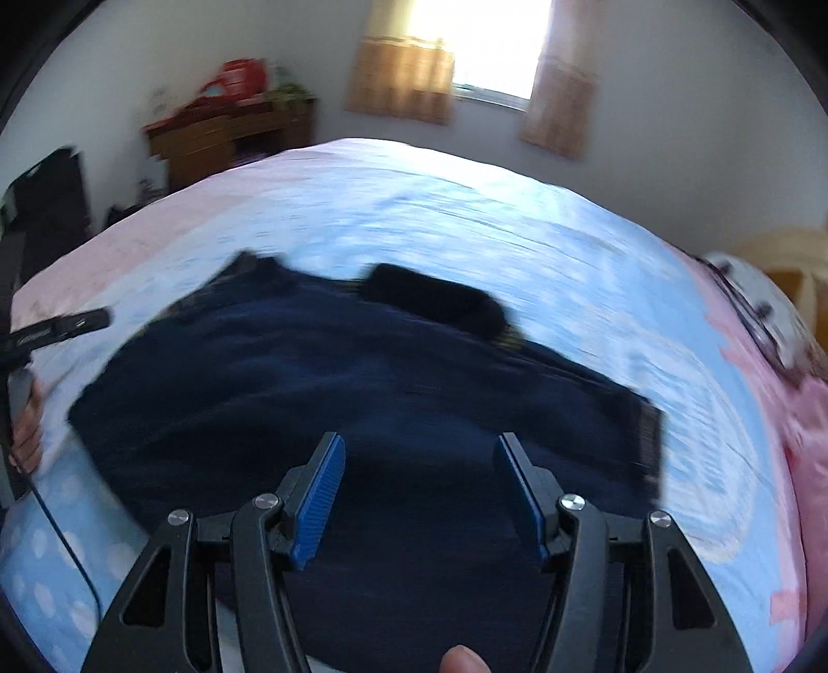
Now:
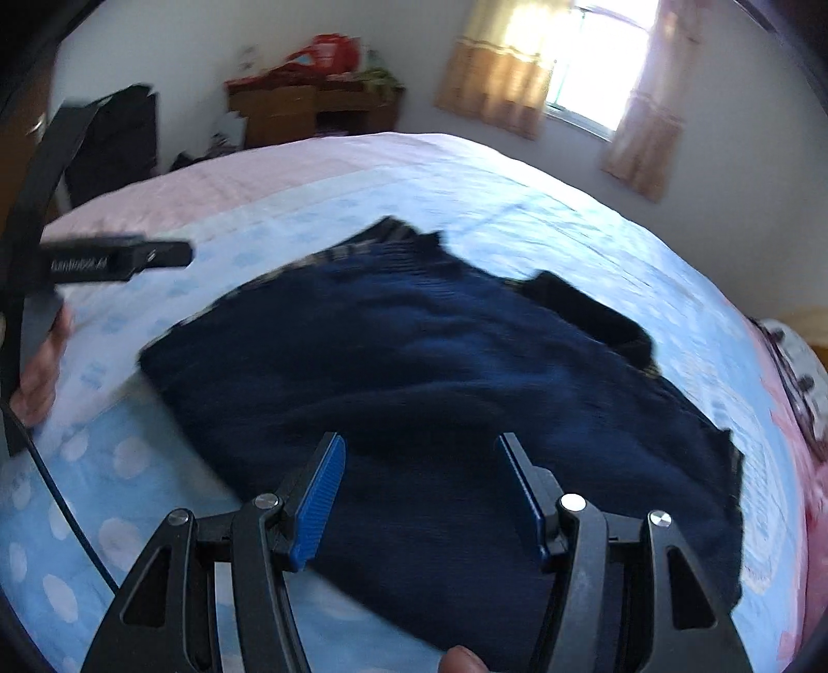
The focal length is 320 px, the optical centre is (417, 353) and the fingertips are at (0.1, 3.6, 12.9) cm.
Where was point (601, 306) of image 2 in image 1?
[442, 283]
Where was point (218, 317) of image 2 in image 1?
[110, 374]
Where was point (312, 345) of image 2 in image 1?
[162, 382]
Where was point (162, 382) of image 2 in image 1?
[81, 432]
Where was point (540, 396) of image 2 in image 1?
[341, 393]
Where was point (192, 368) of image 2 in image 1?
[96, 417]
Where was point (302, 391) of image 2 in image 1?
[157, 420]
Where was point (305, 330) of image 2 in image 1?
[159, 371]
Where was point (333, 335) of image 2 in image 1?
[176, 371]
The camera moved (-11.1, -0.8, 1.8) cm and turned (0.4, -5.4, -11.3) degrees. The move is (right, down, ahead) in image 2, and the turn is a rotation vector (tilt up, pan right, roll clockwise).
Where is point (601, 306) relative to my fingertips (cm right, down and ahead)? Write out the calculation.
In image 1: (442, 283)
Lens distortion: too large to triangulate
Depth by eye ~ 26.1 cm
Right of the camera ~ 17.2 cm
Down from the camera ~ -4.4 cm
Offset = (right, down, depth) - fingertips = (17.2, -4.4, 26.1) - (0.1, 3.6, 12.9) = (17.1, -8.0, 13.2) cm
Is that point where the fingertips would close? no
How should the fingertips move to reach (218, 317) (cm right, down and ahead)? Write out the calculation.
In image 1: (110, 374)
Lens distortion: too large to triangulate
Depth by eye ~ 18.1 cm
Right of the camera ~ -13.2 cm
Down from the camera ~ -2.4 cm
Offset = (right, down, depth) - fingertips = (-13.2, -2.4, 18.1) - (0.1, 3.6, 12.9) = (-13.3, -6.0, 5.2) cm
Is that point where the fingertips would close? no
